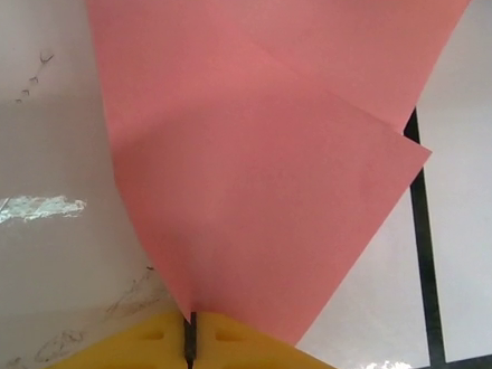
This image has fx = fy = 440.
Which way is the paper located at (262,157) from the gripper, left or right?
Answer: right
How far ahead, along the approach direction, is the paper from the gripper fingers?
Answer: approximately 0.019 metres
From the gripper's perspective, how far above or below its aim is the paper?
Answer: up 0.033 metres
